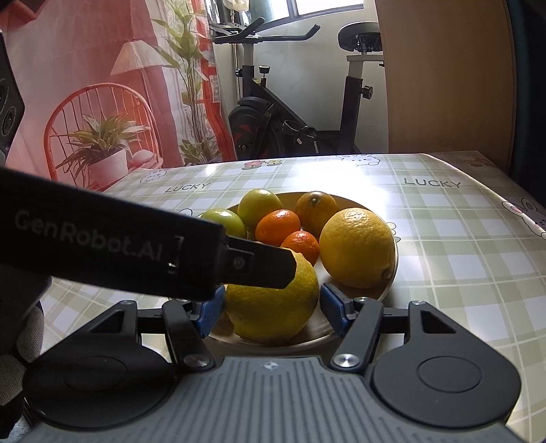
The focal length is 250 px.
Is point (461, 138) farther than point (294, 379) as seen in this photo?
Yes

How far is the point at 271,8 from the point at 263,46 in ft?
1.070

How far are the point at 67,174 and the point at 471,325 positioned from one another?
87.6 centimetres

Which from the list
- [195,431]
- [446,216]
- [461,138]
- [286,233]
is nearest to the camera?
[195,431]

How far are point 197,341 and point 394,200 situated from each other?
284 millimetres

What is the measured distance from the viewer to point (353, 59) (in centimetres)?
72.8

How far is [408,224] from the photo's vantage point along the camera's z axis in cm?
23.9

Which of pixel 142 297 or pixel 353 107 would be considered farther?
pixel 353 107

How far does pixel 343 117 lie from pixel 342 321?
0.957m

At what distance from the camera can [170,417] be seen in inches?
1.37

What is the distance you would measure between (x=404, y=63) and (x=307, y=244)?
491 millimetres

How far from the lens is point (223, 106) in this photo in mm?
1147

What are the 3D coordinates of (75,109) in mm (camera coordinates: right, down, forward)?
(-573, -341, 525)

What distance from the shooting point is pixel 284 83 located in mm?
1279

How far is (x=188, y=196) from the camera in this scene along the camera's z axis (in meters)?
0.401

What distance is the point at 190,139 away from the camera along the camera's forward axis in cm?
99.1

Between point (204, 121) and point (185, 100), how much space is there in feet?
0.557

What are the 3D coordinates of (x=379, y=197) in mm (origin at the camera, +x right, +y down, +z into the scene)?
(134, -34, 294)

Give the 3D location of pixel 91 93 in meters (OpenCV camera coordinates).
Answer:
(-0.542, -0.398, 0.552)

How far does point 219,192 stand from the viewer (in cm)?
39.0

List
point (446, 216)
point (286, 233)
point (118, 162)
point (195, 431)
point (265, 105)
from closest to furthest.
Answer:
point (195, 431), point (286, 233), point (446, 216), point (118, 162), point (265, 105)

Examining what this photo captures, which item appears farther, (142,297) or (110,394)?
(142,297)

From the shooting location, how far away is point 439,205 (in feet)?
0.836
